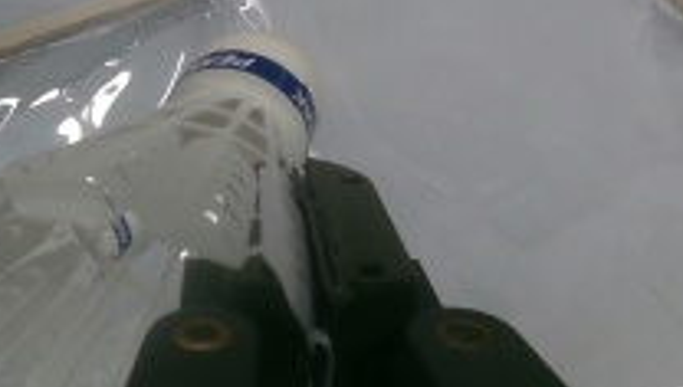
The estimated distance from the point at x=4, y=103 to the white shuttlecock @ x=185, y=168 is 19.6 centimeters.
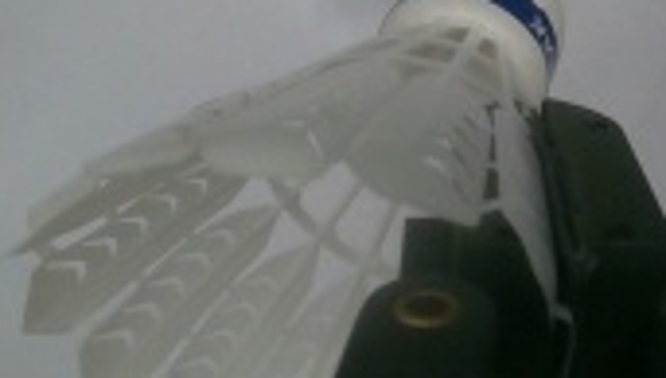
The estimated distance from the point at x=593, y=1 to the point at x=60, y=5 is 22.6 centimeters.
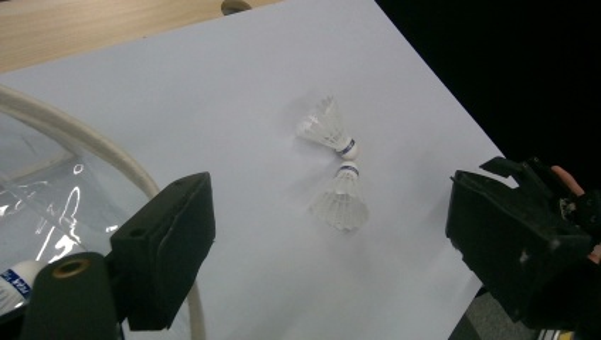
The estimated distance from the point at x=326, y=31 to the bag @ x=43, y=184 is 41.1 centimeters.
